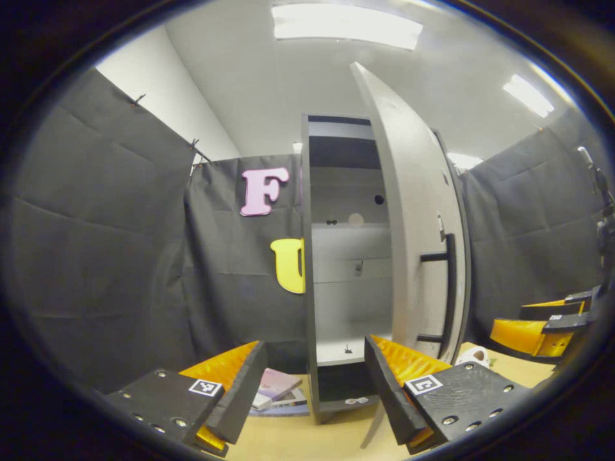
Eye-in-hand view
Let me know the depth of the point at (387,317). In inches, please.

26.7 inches

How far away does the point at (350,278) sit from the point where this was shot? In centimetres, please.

70.3 centimetres

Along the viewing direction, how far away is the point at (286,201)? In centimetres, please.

121.6 centimetres

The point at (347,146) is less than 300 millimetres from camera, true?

no

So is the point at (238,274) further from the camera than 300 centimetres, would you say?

no

